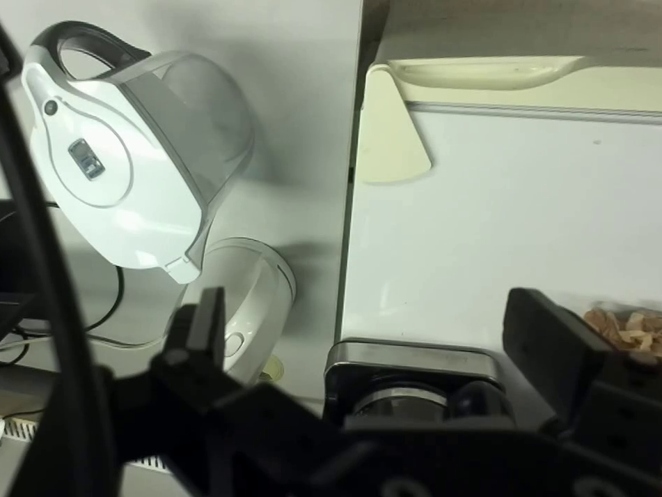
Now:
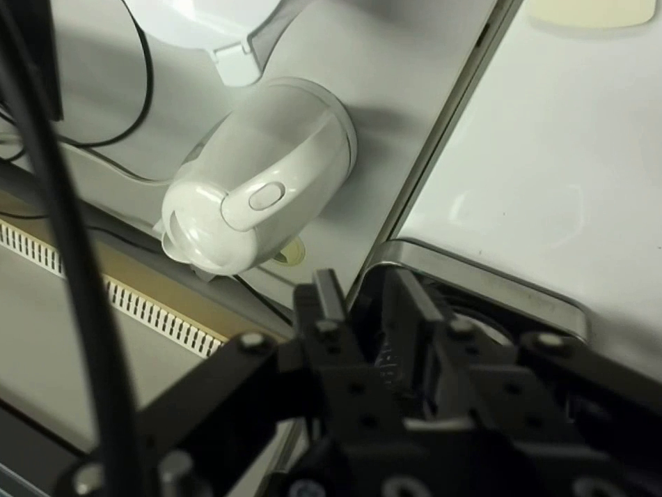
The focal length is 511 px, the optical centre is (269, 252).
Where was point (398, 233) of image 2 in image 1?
[341, 336]
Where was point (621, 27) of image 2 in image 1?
[419, 173]
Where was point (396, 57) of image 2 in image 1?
[297, 207]
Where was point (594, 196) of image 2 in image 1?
[457, 274]
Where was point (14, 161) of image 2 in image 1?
[17, 362]
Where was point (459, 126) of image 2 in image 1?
[349, 254]
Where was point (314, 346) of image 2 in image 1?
on the gripper
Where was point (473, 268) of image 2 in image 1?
[401, 346]
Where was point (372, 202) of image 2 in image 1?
[320, 311]
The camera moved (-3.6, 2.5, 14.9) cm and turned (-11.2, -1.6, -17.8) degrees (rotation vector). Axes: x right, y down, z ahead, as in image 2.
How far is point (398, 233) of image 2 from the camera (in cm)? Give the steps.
In image 1: (341, 336)
Lens distortion: small
Without the rotation = (341, 336) rotated by (11.2, 1.6, 17.8) degrees = (341, 257)
Shift in x = 341 − 398 = -57 px
Pixels from centre = 341 − 269 = 72 px
Depth = (focal length × move right − pixels from centre × move ahead) / shift = (511 × (-3.6) − 72 × 14.9) / (-57) = (-1839.6 − 1072.8) / (-57) = -2912.4 / (-57) = 51.1 cm
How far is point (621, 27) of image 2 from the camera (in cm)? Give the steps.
In image 1: (419, 173)
Lens distortion: small
Without the rotation = (419, 173) rotated by (11.2, 1.6, 17.8) degrees = (475, 122)
Shift in x = 475 − 621 = -146 px
Pixels from centre = 475 − 269 = 206 px
Depth = (focal length × move right − pixels from centre × move ahead) / shift = (511 × (-3.6) − 206 × 14.9) / (-146) = (-1839.6 − 3069.4) / (-146) = -4909 / (-146) = 33.6 cm
